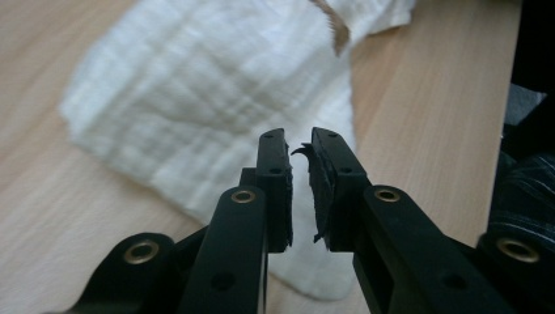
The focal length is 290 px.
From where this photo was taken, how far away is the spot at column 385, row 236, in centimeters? 6.2 cm
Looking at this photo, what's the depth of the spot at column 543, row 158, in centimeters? 26.3 cm
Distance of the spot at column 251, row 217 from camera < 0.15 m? Yes
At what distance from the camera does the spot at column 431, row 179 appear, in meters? 0.161 m
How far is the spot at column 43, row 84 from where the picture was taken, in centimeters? 14.2 cm
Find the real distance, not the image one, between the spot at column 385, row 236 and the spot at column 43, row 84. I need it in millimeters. 171 mm
